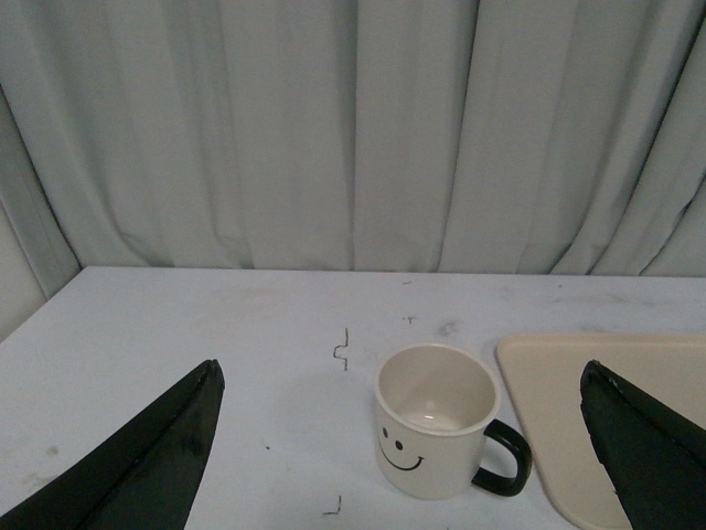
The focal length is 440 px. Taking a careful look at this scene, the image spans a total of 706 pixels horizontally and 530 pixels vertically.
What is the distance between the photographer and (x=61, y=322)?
1.764 ft

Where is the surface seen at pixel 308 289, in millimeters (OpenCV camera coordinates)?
(-60, 25, 593)

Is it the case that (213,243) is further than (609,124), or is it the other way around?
(213,243)

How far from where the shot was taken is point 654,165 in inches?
20.12

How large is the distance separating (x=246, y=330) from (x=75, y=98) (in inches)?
12.86

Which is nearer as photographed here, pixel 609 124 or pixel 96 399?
pixel 96 399

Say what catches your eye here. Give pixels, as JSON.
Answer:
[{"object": "mug", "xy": [430, 425]}]

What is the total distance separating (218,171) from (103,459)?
1.690ft

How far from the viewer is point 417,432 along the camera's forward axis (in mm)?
296

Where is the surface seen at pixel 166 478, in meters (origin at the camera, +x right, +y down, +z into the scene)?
(-0.033, 0.036, 0.076)

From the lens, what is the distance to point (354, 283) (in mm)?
606

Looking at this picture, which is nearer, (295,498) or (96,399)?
(295,498)

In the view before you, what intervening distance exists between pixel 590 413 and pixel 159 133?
1.727 feet

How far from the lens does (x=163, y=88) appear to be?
475 millimetres

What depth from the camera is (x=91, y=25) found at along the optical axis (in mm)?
454

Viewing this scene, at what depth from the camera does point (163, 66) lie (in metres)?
0.462

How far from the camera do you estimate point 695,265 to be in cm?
60.7

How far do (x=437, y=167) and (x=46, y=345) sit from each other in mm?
499
